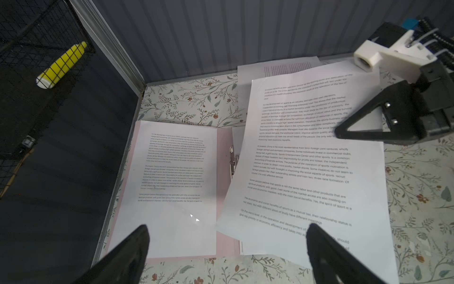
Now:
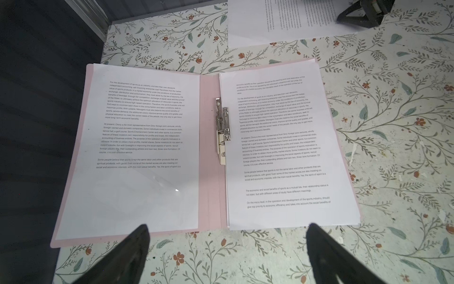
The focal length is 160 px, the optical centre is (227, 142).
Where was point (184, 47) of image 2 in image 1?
[204, 106]
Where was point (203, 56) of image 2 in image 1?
[219, 113]
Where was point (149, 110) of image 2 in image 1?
[178, 155]
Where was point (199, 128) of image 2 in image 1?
[216, 170]
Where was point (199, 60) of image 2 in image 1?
[216, 116]
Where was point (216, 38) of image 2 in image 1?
[228, 100]
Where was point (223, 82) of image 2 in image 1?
[234, 134]
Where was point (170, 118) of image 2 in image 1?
[194, 162]
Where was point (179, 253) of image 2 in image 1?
[199, 277]
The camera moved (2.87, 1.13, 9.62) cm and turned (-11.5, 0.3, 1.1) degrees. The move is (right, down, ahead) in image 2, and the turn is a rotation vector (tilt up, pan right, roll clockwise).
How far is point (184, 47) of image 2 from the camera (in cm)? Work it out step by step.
Same point in image 1: (204, 106)
Lens distortion: small, but non-square pixels can throw off triangulation
Depth: about 41.7 cm
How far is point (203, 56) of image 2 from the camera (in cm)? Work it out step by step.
Same point in image 1: (219, 113)
Lens distortion: small, but non-square pixels can throw off triangulation
Depth: about 40.1 cm
